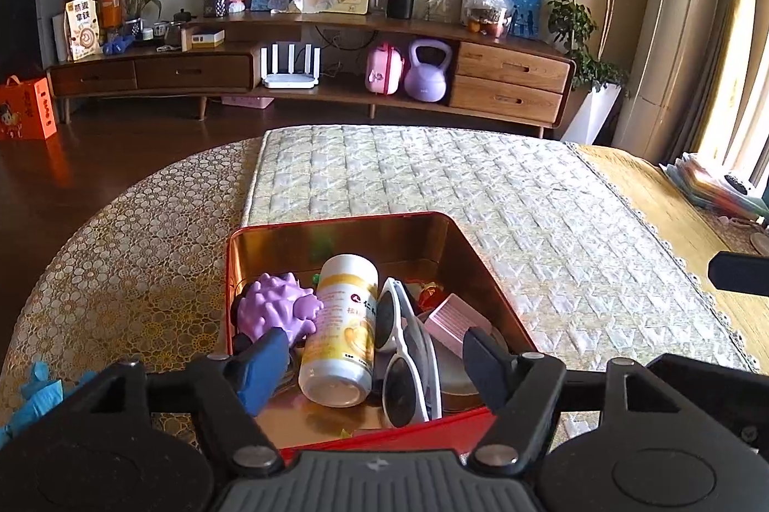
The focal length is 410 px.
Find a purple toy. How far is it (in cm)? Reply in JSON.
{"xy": [271, 303], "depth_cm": 23.9}
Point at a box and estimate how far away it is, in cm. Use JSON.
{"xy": [30, 116], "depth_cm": 144.8}
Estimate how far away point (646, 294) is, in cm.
37.6
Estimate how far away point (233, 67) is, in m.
1.56
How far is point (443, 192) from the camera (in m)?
0.49
